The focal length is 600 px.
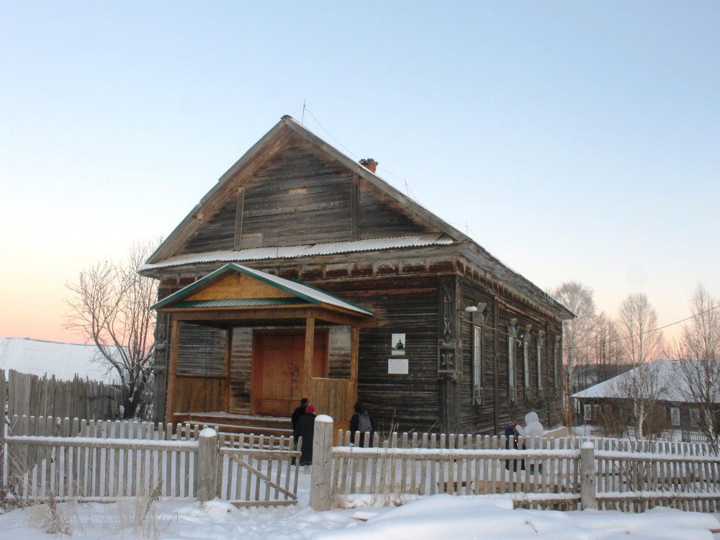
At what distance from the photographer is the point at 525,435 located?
10228 millimetres

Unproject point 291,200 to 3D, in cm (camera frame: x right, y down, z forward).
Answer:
(-176, -178, 1537)

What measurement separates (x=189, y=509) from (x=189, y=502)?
390 mm

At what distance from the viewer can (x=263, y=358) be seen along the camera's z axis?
14.4 metres

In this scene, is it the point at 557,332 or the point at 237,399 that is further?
the point at 557,332

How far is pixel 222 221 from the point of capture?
53.5 ft

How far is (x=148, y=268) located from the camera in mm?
16146

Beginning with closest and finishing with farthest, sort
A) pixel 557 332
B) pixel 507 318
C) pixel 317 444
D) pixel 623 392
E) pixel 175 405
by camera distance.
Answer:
pixel 317 444 → pixel 175 405 → pixel 507 318 → pixel 557 332 → pixel 623 392

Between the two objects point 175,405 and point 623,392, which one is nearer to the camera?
point 175,405

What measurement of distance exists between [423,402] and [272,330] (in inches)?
160

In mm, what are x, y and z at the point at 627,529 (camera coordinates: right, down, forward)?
(3206, 3111, 7106)

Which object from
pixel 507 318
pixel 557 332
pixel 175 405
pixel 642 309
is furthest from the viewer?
pixel 642 309

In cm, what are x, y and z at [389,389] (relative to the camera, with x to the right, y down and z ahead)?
(64, 261, 1304)

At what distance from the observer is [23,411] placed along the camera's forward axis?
9068mm

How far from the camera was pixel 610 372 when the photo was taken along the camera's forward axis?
5915cm

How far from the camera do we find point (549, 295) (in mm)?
20066

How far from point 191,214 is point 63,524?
10.9 metres

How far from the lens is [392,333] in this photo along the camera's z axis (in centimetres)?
1324

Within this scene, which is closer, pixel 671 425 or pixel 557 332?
pixel 557 332

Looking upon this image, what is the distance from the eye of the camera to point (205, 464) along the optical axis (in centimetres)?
739

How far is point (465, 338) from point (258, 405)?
5.11m

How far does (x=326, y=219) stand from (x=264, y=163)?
2613 millimetres

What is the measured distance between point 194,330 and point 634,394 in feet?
73.1
